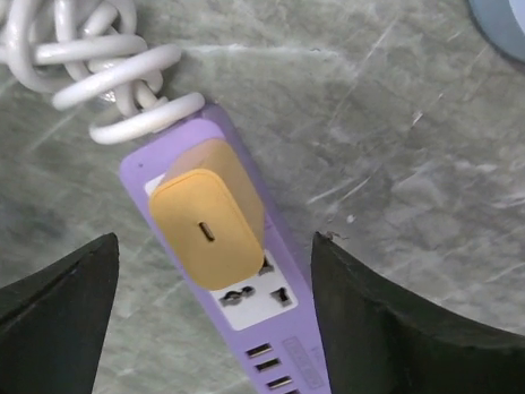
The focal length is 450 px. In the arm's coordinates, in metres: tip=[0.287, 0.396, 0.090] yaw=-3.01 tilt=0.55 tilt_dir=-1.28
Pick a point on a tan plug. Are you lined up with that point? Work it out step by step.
Tan plug: at (205, 206)
Spot straight below the gripper: (212, 245)
Offset right in the image: about -0.002 m
Offset up in the image: about 0.013 m
Image right, in the arm's axes = (cos(yaw), sin(yaw)) = (cos(-3.01), sin(-3.01)) = (-0.991, -0.131)
Image up, in the arm's axes = (-sin(yaw), cos(yaw)) = (0.131, -0.991)
Move = offset right * image right + offset up * image up = -0.002 * (-0.991, -0.131) + 0.013 * (0.131, -0.991) = (0.004, -0.013) m
Goal = tip + move = (0.287, 0.396) + (0.004, -0.013) = (0.291, 0.383) m
Length of the move = sqrt(0.004^2 + (-0.013)^2) = 0.014 m
Lined up (within 0.02 m)? 0.014 < 0.02, so yes
